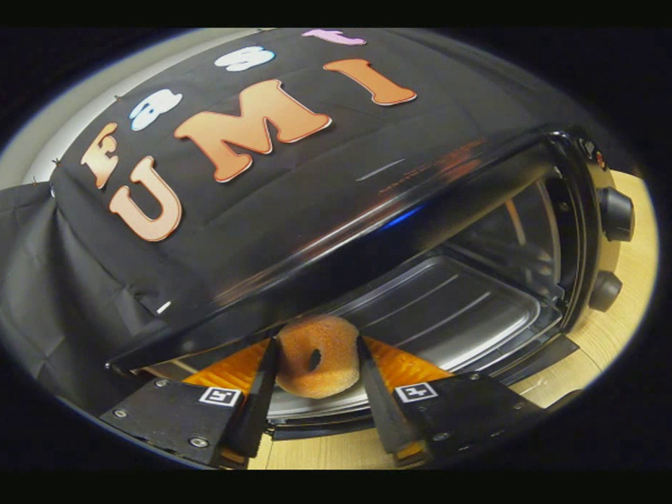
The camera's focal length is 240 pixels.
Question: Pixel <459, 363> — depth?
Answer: 124mm.

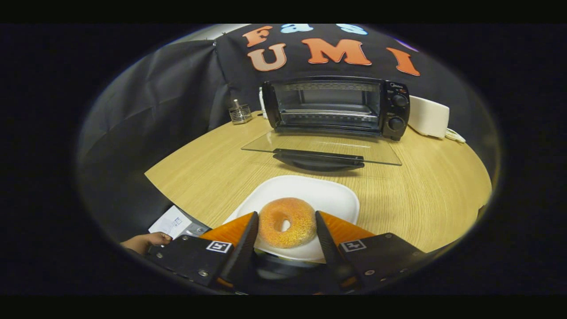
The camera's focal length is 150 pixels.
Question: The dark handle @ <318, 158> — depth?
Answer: 243mm.

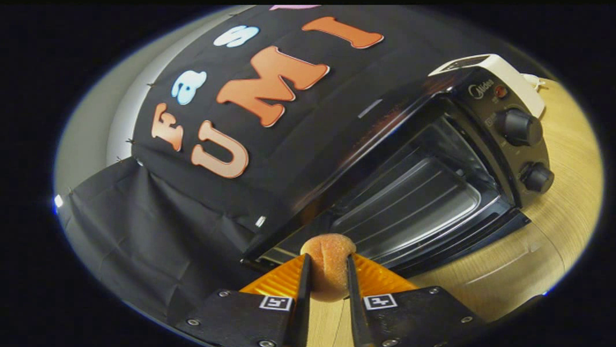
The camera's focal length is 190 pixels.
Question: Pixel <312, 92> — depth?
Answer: 562mm.

